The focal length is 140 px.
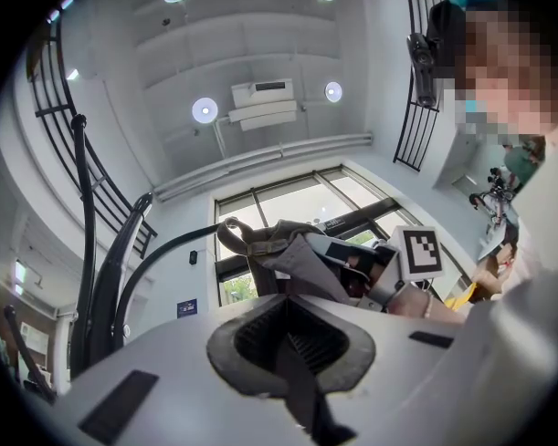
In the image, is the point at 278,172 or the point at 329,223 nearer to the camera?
the point at 329,223

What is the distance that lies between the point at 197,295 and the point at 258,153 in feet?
9.401

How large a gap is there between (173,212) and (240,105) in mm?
2796

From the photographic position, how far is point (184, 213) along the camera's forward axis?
2484 mm

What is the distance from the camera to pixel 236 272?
1.815m

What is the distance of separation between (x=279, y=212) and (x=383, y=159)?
3271 millimetres

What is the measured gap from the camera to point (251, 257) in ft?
0.572

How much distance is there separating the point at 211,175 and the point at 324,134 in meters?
3.568

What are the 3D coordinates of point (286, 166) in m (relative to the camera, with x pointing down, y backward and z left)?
(-1.344, -3.113, -0.165)

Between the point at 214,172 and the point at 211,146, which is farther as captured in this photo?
the point at 211,146

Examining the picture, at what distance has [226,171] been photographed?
2.874 metres

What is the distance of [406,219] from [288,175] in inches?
109.43

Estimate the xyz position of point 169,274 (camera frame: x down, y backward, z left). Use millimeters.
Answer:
(716, -1574, 1538)

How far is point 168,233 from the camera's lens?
2159mm

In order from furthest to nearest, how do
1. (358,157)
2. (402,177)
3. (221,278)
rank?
1. (358,157)
2. (402,177)
3. (221,278)

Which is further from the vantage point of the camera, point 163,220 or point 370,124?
point 370,124

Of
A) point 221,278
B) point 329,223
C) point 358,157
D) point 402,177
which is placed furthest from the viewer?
point 358,157

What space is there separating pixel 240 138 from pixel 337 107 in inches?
121.16

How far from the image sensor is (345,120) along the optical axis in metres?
3.617

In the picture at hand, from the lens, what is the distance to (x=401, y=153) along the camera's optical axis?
2.613m

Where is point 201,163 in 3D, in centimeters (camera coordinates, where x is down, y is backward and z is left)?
(-165.5, -340.9, 217.0)

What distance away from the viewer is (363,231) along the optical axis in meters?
2.010

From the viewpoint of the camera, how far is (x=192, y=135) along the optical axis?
9.417 feet
